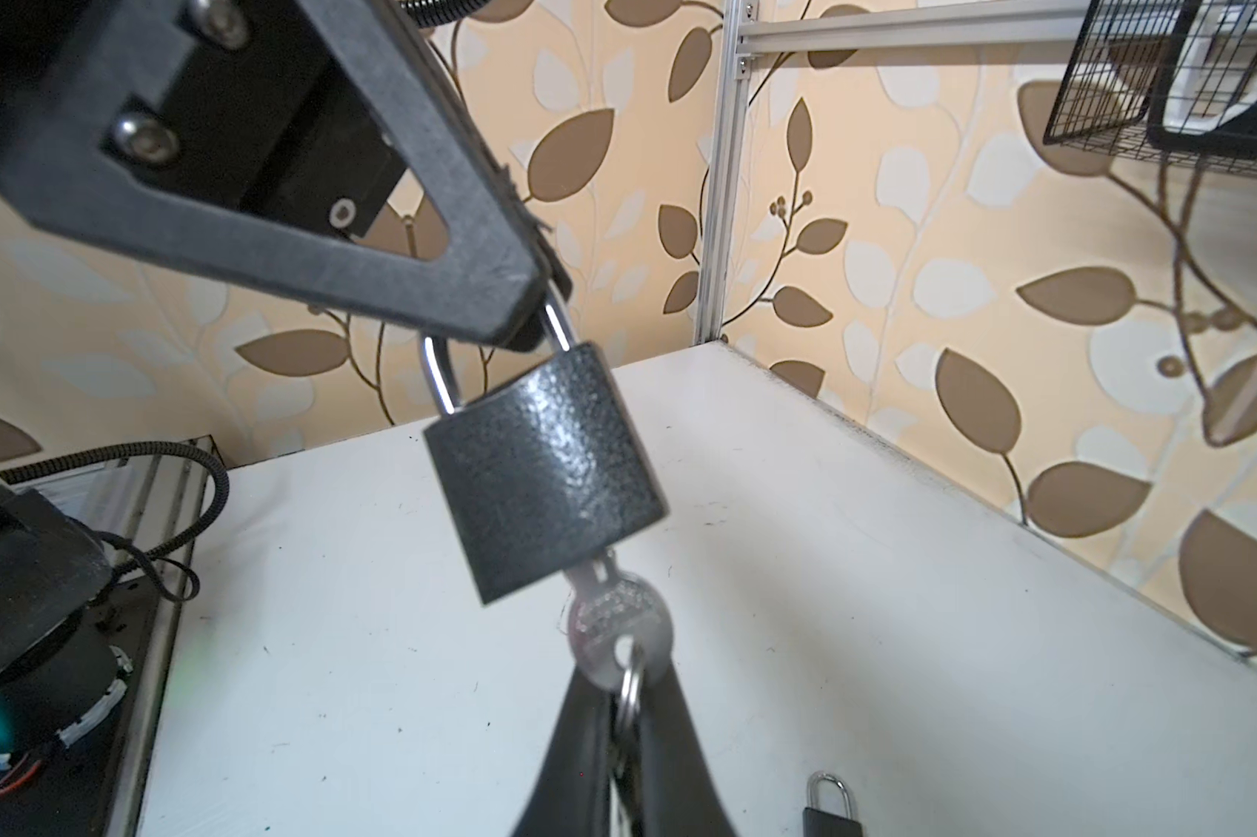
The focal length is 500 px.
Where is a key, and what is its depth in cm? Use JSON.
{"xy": [615, 610], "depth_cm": 8.5}
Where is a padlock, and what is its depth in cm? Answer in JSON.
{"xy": [551, 490], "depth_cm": 7.3}
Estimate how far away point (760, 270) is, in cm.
78.6
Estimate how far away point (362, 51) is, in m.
0.076
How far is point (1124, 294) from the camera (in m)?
0.427
